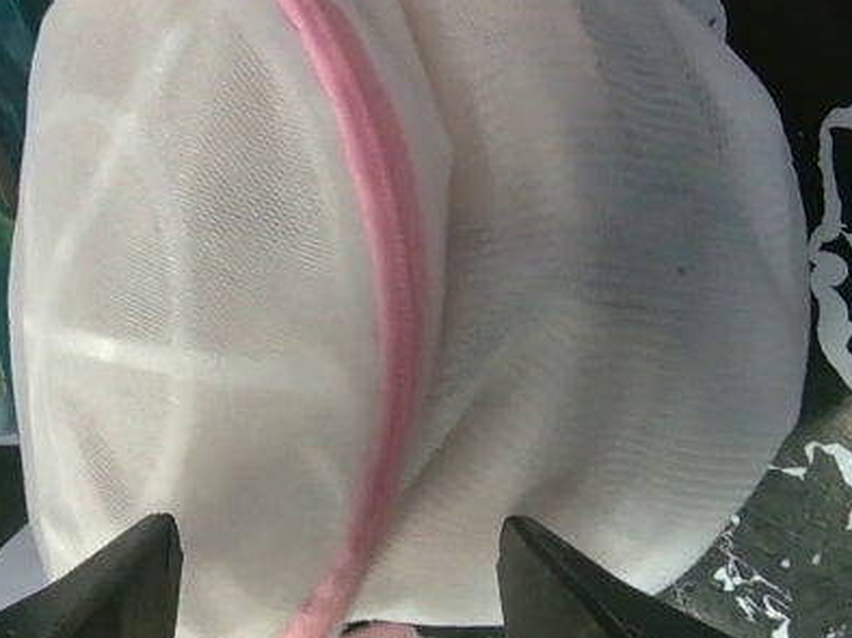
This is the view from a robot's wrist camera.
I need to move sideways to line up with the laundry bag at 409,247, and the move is 0.4 inches right.
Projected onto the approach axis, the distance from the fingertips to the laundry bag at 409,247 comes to 0.4 inches.
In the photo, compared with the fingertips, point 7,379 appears higher.
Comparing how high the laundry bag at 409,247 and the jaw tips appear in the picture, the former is higher.
